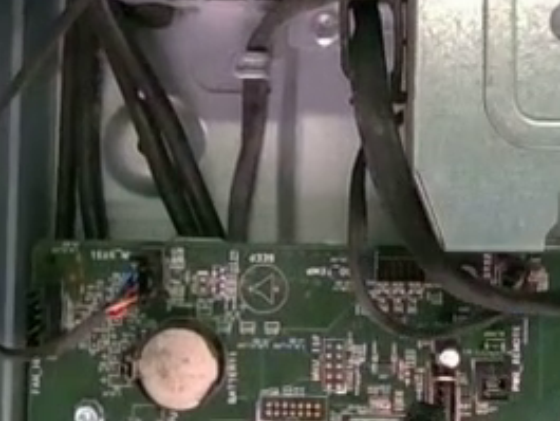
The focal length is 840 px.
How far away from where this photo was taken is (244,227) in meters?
0.23

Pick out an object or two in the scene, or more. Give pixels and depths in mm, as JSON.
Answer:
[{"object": "coin battery", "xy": [178, 367], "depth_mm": 216}]

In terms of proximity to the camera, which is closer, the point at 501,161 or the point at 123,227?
the point at 501,161

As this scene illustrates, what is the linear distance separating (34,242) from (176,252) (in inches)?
1.50

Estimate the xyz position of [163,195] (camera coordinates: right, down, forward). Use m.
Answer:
(-0.031, -0.004, 0.228)

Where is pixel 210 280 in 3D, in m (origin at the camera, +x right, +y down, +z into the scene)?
(-0.018, 0.017, 0.220)

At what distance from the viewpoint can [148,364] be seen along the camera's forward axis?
0.715 ft

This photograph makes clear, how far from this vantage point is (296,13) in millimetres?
208

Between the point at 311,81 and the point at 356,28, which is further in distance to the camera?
the point at 311,81

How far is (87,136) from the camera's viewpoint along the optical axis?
236 millimetres

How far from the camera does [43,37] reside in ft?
0.71

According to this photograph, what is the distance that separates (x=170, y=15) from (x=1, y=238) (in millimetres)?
74

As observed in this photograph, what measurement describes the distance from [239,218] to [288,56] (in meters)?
0.05

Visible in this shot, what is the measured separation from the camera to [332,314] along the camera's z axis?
8.55 inches

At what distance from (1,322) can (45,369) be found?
0.02 meters

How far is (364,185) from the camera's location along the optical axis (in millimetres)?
223

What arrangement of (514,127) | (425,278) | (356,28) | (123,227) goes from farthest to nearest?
(123,227)
(425,278)
(356,28)
(514,127)

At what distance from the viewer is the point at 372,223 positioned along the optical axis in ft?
0.73
